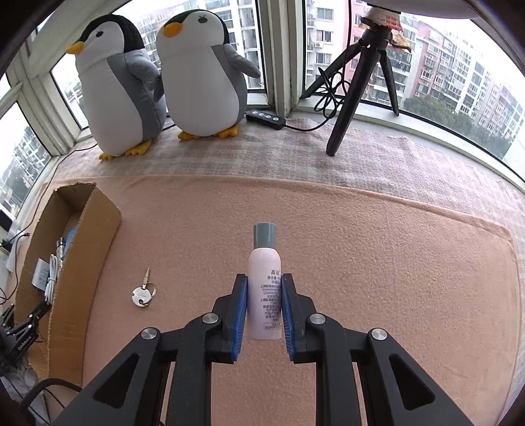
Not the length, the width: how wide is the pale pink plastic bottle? 1.8 cm
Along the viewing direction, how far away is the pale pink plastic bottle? 11.5 cm
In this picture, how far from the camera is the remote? 29.6 cm
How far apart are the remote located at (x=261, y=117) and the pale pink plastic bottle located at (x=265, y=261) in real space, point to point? 26.9 cm
